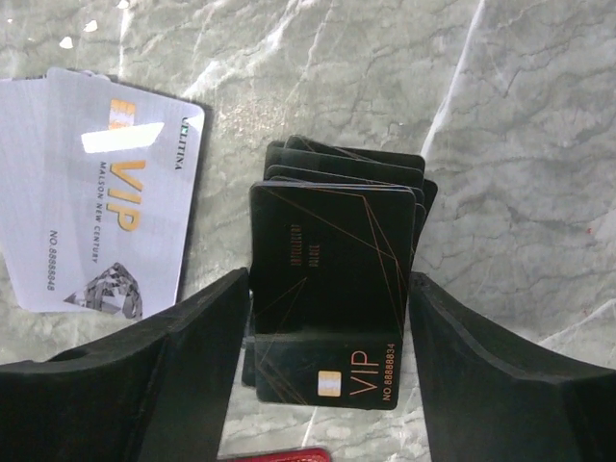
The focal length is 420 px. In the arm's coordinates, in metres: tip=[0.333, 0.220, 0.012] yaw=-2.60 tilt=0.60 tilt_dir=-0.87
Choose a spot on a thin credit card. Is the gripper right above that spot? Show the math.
Thin credit card: pixel (123, 132)
Going straight down, the gripper lands at: (326, 281)
Gap right in the picture ≈ -0.068 m
Gap up in the picture ≈ 0.052 m
Picture right, in the arm's axes = (cos(yaw), sin(yaw)) = (cos(-2.60), sin(-2.60)) = (-0.857, -0.516)
Picture up, in the arm's axes = (-sin(yaw), cos(yaw)) = (0.516, -0.857)
Move = gap right × picture right + gap up × picture up = -0.068 × (-0.857, -0.516) + 0.052 × (0.516, -0.857) = (0.085, -0.009) m
New position = tip + move = (0.333, 0.220) + (0.085, -0.009) = (0.418, 0.211) m
Distance to move = √(0.085² + (-0.009)²) = 0.085 m
Lined up (within 0.02 m)? 0.085 ≥ 0.02, so no
